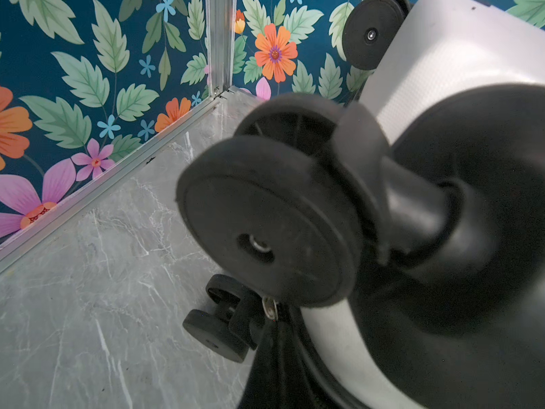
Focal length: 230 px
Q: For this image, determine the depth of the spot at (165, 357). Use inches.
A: ~8.0 in
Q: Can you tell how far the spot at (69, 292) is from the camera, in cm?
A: ~21.9 cm
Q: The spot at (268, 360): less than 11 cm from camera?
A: yep
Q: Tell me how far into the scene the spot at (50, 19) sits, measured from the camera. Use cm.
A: ~24.2 cm
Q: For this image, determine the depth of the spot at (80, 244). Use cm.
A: ~24.7 cm
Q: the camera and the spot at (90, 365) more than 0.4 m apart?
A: nope
